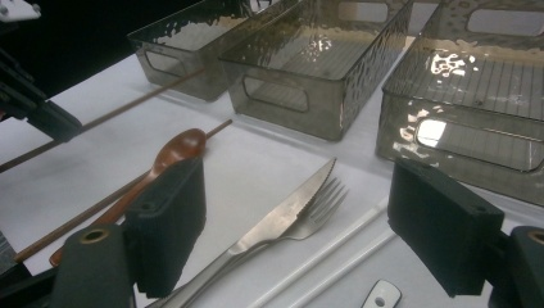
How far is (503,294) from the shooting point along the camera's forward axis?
6.1cm

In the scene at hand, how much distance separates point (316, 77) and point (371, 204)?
0.12m

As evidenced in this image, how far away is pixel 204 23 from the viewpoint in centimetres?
51.1

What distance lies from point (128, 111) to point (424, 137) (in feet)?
1.27

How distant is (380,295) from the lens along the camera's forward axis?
0.18 metres

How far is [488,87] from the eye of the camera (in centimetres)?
33.7

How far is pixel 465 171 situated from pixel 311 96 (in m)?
0.15

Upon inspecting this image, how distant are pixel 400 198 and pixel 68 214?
0.32 m

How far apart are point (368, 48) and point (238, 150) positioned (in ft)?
0.57

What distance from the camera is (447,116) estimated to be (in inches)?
8.29

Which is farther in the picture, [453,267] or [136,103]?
[136,103]

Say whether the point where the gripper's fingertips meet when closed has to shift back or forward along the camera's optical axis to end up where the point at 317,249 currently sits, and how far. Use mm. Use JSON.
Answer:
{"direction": "forward", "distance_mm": 109}

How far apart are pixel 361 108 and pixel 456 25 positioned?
0.676 feet

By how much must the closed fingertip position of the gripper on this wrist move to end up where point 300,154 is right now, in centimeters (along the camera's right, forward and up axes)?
(2.3, 18.5, 0.5)

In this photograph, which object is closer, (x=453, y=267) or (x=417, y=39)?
(x=453, y=267)

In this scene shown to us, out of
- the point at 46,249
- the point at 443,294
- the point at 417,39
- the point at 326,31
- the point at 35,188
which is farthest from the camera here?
the point at 326,31

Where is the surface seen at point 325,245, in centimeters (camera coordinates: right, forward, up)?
(4.3, 22.3, -7.4)

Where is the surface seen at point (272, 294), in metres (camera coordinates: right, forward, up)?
(0.001, 0.202, -0.102)

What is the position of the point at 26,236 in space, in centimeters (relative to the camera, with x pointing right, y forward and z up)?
(-23.9, 27.0, -8.1)

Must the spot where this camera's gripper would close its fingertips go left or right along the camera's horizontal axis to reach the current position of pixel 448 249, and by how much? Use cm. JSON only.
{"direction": "right", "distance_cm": 3.7}

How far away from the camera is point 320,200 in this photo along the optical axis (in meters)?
0.25

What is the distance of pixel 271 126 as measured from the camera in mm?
337

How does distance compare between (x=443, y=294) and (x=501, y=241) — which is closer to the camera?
(x=501, y=241)

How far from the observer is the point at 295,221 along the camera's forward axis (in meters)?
0.24

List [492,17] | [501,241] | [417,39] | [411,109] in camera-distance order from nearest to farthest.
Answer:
1. [501,241]
2. [411,109]
3. [417,39]
4. [492,17]

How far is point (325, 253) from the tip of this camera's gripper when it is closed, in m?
0.13

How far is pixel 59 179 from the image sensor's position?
32.3 cm
